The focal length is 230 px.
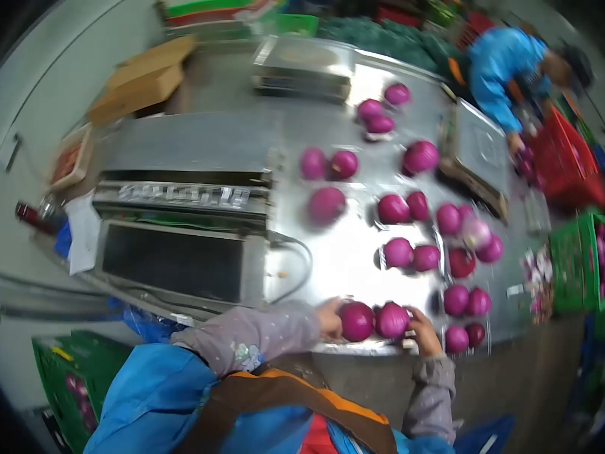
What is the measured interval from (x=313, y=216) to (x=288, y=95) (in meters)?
0.433

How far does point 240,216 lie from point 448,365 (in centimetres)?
49.9

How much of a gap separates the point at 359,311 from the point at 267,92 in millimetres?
702

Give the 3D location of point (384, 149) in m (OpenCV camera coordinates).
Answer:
(0.246, -0.236, 0.648)

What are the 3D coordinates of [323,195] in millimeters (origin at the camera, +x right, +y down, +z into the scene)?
(48, -70, 523)

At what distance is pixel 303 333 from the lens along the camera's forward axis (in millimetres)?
369

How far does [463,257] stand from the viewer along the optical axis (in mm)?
499

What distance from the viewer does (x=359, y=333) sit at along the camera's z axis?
44.8 cm

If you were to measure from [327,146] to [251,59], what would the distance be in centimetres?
40.8

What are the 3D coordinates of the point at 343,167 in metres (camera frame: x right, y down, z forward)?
(0.102, -0.148, 0.563)

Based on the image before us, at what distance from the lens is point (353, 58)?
705 millimetres

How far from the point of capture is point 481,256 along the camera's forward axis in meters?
0.478

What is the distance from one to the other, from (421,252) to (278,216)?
37.0cm

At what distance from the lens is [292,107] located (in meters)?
0.695

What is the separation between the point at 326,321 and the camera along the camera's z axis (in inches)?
16.64

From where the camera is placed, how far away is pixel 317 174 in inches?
22.62

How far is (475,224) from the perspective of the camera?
47.0cm
